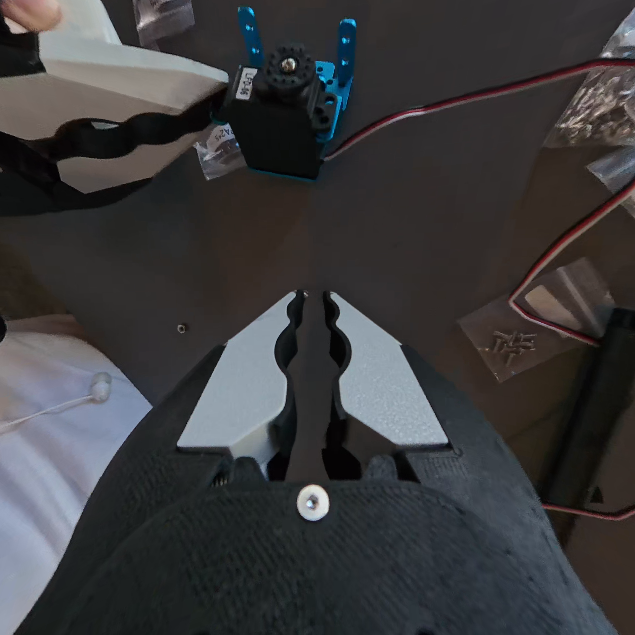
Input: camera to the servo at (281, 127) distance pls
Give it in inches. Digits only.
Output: 4.7
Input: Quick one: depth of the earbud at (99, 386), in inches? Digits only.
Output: 8.1
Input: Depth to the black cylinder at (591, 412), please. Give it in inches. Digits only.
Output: 5.0
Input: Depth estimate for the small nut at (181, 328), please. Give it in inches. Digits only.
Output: 8.0
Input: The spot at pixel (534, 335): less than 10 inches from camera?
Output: Yep
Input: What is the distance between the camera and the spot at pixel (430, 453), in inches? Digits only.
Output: 2.5
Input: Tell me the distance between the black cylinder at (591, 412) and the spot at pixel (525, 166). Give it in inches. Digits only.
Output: 4.9
